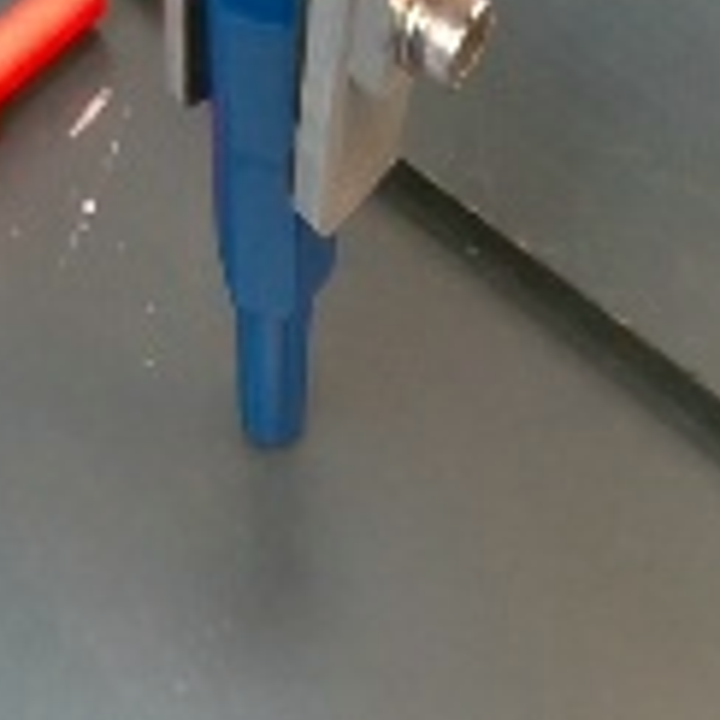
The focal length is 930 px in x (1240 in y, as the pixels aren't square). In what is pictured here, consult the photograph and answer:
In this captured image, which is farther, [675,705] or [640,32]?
[640,32]

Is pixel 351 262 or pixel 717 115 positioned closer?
pixel 717 115

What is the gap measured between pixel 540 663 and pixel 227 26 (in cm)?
11.7

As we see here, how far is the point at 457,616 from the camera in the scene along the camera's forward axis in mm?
198

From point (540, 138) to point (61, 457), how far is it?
126 mm

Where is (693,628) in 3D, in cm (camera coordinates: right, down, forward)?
(6.6, 4.0, 20.0)

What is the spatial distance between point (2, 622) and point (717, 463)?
158 millimetres

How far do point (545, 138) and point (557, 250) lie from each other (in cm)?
2.0

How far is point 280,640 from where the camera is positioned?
192 mm

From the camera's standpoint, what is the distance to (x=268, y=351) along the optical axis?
0.19 m

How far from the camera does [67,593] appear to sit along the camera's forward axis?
193 mm

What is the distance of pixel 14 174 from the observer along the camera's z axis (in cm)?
24.4

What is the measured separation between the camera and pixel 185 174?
24.8 centimetres

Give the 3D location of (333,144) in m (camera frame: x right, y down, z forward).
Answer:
(-0.004, -0.022, 0.128)

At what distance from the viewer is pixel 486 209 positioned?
9.15 inches

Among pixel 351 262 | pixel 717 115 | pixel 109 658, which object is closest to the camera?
pixel 109 658

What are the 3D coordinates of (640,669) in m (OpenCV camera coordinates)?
(0.055, 0.046, 0.196)

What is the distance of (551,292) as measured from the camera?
0.23 m

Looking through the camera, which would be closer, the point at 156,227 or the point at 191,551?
the point at 191,551

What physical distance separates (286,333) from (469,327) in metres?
0.06

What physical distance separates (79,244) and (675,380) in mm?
147

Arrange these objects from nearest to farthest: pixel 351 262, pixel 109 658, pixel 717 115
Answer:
pixel 109 658 → pixel 717 115 → pixel 351 262

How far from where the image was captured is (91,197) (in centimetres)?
24.2
